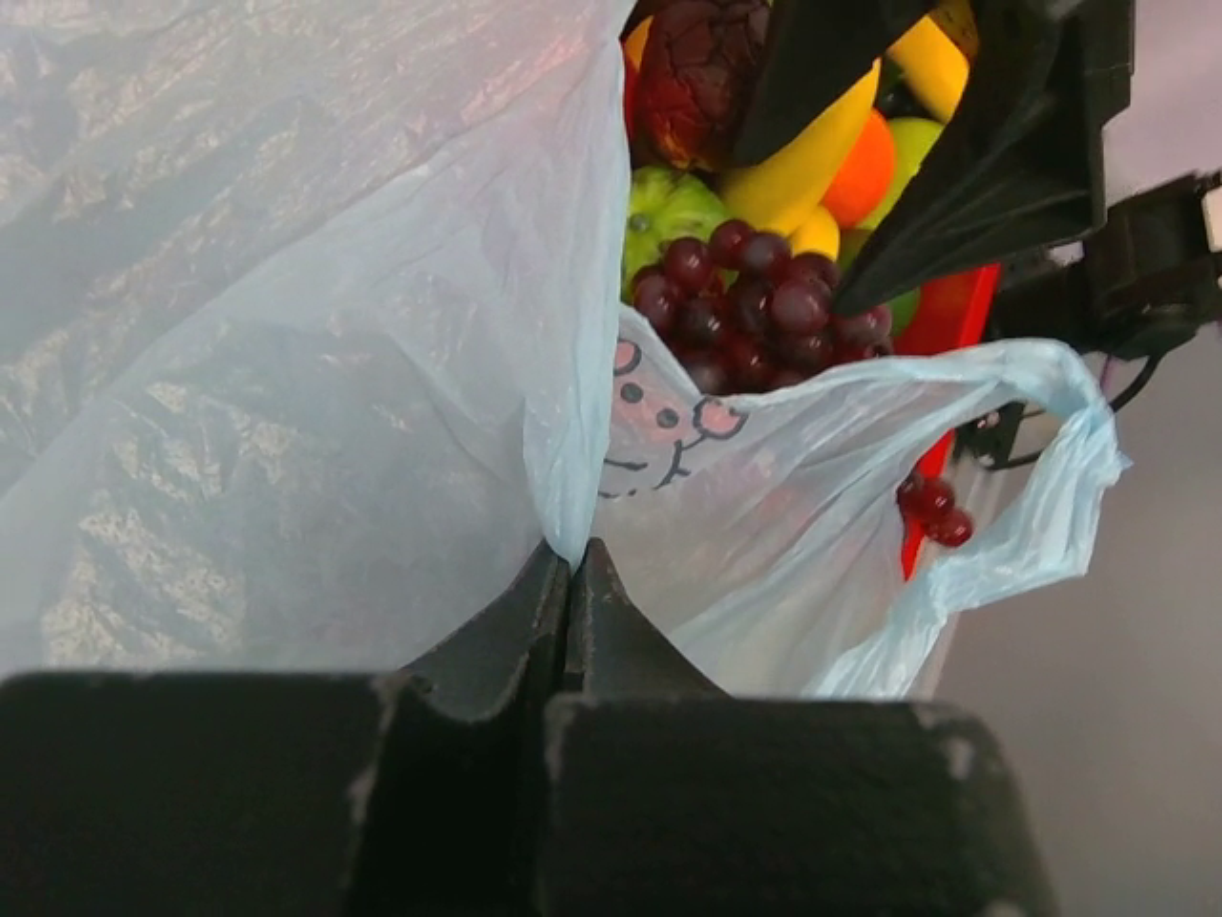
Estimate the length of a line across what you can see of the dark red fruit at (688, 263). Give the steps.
Actual size ≈ 2.1 cm
Edges: (670, 244), (707, 282)
Size in pixels = √((707 − 670)² + (282 − 244)²) = 53 px
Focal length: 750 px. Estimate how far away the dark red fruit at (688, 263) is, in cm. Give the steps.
Distance from the camera = focal length × actual size ÷ size in pixels = 750 × 2.1 ÷ 53 = 29.7 cm
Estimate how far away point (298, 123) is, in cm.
28.5
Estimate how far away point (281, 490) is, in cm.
25.7
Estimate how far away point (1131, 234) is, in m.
0.422
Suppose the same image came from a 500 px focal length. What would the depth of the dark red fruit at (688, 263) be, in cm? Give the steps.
Distance from the camera = focal length × actual size ÷ size in pixels = 500 × 2.1 ÷ 53 = 19.8 cm
